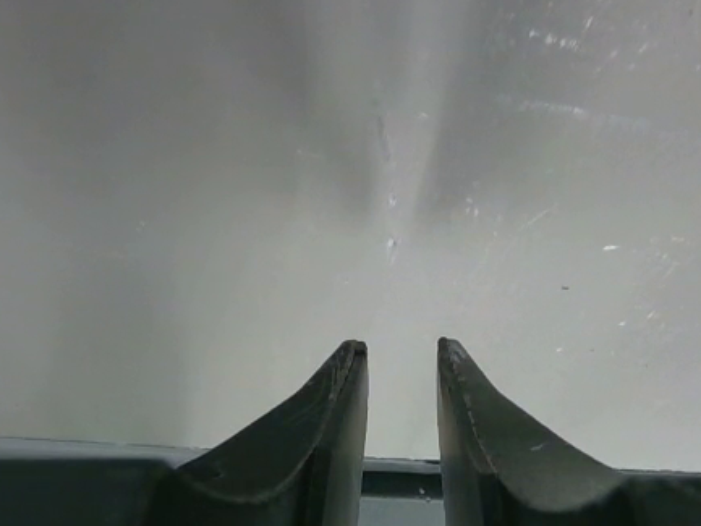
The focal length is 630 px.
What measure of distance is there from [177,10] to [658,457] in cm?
27.5

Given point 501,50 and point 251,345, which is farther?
point 251,345

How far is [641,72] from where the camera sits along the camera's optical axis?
0.455ft

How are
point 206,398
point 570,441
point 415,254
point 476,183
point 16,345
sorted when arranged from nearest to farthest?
point 476,183
point 415,254
point 16,345
point 206,398
point 570,441

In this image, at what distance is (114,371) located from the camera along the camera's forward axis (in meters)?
0.230

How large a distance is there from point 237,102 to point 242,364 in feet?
0.356

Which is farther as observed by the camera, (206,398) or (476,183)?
(206,398)

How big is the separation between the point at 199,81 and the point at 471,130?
0.208ft

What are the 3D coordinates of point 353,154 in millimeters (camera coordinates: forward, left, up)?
(157, -1, 27)

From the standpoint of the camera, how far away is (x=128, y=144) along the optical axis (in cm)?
15.6

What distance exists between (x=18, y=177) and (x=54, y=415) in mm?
124

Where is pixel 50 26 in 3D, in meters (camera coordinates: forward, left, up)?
(0.134, 0.061, 0.048)

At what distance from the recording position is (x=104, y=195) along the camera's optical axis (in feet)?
0.550

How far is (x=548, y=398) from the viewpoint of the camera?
24.5 centimetres

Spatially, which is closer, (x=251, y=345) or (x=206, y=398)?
(x=251, y=345)

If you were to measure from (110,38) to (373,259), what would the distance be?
0.089 meters

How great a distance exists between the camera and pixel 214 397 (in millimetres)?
243

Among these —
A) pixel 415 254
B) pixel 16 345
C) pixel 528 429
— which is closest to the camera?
pixel 528 429

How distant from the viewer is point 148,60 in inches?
5.48

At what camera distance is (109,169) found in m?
0.161

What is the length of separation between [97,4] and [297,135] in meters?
0.049

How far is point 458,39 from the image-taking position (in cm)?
13.4

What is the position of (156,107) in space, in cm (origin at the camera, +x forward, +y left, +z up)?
(14.8, 4.4, 3.5)
